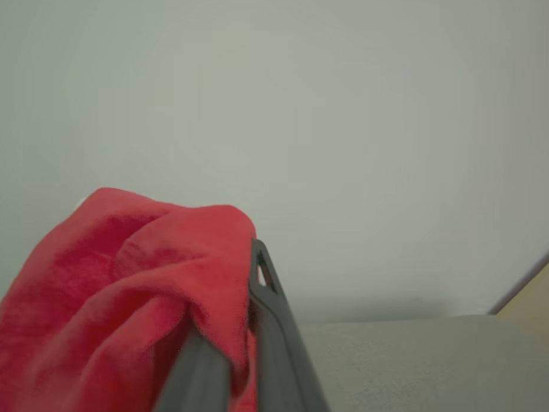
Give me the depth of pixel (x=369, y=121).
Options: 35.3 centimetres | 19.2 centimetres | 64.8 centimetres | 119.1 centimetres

35.3 centimetres

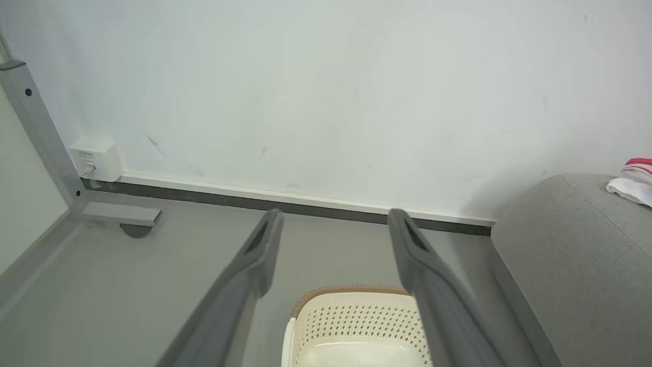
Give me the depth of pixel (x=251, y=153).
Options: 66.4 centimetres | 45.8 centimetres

66.4 centimetres

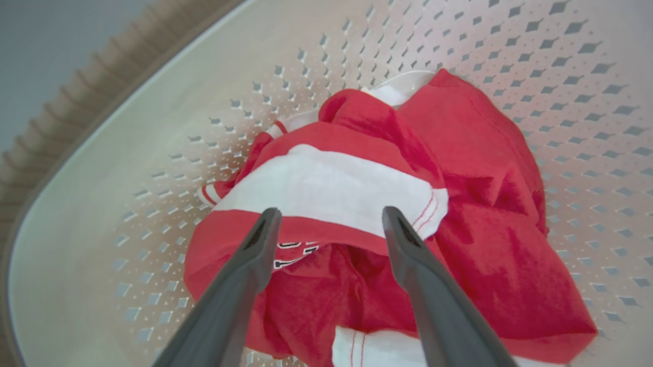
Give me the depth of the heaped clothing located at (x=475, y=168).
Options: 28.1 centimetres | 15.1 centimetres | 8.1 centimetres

15.1 centimetres

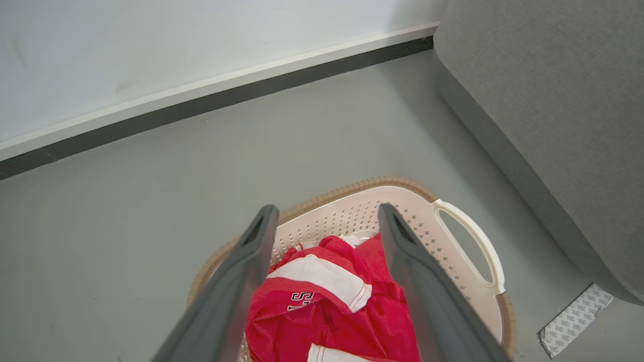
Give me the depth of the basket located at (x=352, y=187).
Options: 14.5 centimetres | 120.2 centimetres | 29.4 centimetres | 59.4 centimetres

29.4 centimetres

